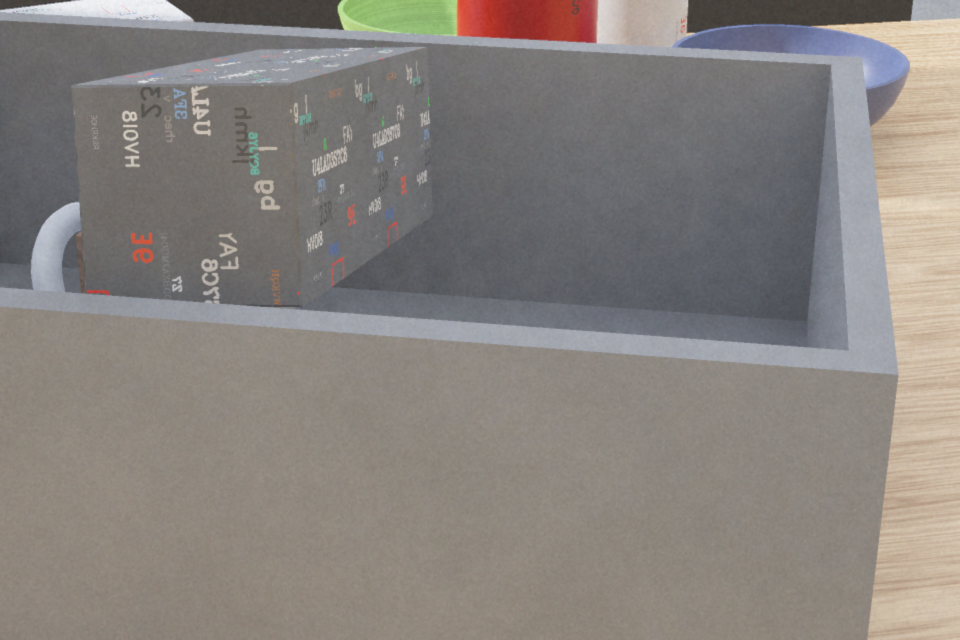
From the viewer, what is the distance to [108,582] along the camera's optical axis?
562mm

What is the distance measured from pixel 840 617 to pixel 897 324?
1.005 feet

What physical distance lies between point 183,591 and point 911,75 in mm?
731

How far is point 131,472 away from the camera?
0.54 metres

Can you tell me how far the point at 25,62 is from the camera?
0.81 metres

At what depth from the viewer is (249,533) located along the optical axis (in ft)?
1.79

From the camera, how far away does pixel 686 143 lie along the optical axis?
0.78 m

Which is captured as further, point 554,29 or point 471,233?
point 554,29

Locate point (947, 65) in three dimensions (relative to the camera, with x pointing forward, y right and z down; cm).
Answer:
(116.7, 30.0, -16.3)

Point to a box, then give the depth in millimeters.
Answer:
(251,173), 545 millimeters

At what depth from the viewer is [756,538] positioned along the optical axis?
0.52 meters

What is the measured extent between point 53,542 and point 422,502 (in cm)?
11.8

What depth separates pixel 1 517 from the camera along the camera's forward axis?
0.56 metres

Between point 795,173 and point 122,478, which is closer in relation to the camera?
point 122,478

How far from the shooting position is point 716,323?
2.618 feet

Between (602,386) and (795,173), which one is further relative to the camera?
(795,173)

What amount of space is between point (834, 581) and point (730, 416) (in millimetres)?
60

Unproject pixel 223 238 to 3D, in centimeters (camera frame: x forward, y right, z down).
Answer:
(55.1, -7.8, -2.5)
